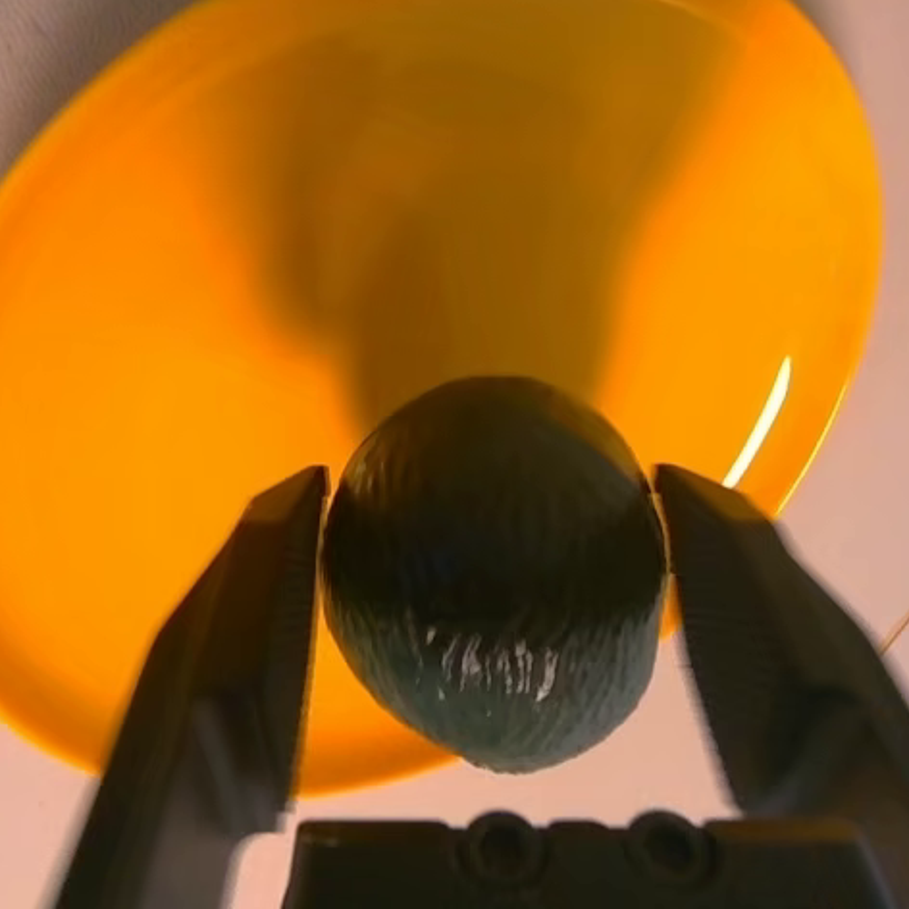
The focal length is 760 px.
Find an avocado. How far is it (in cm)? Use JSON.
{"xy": [492, 557], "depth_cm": 10.4}
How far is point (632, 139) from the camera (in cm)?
14.8
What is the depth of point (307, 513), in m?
0.114
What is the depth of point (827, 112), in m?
0.150
